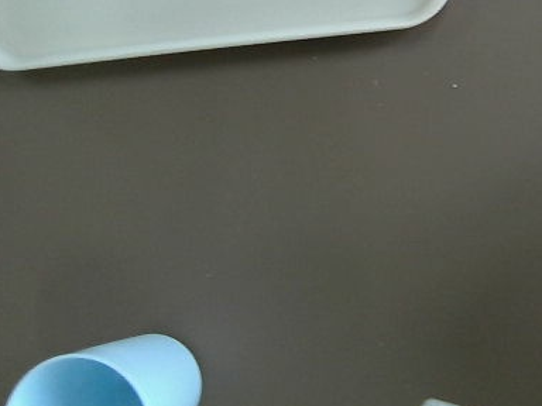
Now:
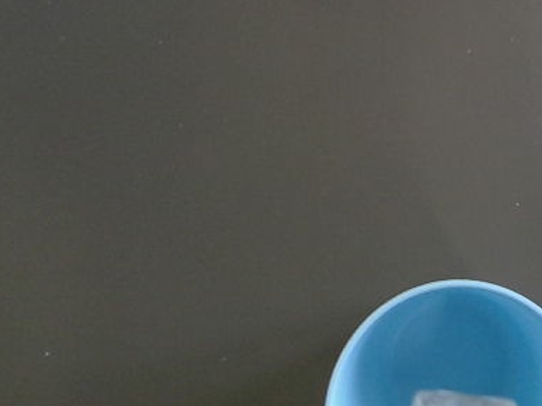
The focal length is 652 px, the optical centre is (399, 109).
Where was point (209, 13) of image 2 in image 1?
[5, 131]
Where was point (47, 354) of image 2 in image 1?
out of view
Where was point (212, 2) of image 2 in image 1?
[7, 123]
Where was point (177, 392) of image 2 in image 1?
out of view
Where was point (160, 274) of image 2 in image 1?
out of view
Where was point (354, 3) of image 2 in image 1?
[104, 126]
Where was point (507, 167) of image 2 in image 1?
[202, 248]
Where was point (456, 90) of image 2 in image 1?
[170, 192]
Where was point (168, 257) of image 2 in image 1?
out of view
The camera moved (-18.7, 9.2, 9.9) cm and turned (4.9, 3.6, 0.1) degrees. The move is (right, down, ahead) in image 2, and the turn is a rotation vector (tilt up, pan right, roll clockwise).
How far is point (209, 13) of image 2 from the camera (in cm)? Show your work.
Same point in image 1: (5, 131)
Lens distortion: small
Without the rotation = (5, 131) rotated by (-4.9, -3.6, -0.1) degrees = (-56, 190)
Parallax in x = -56 - 209 = -265 px
Pixels from centre = -56 - 399 = -455 px
Depth = (focal length * move right - pixels from centre * move ahead) / parallax = (652 * (-18.7) - (-455) * 9.9) / (-265) = (-12192.4 - (-4504.5)) / (-265) = -7687.9 / (-265) = 29.0 cm
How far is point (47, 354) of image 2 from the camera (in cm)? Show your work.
Same point in image 1: out of view, so can't triangulate
Estimated depth ≈ 26.8 cm
